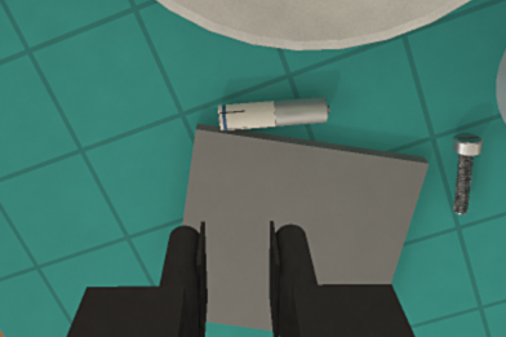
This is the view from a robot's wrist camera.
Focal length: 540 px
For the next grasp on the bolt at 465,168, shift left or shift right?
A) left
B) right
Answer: B
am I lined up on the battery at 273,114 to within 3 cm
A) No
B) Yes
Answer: B
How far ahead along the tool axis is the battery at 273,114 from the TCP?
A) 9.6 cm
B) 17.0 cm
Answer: A
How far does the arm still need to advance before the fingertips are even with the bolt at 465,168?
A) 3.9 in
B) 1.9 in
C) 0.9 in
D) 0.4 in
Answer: A
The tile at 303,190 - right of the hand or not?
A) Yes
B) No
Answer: A
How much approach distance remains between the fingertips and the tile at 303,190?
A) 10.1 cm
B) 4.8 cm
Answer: A
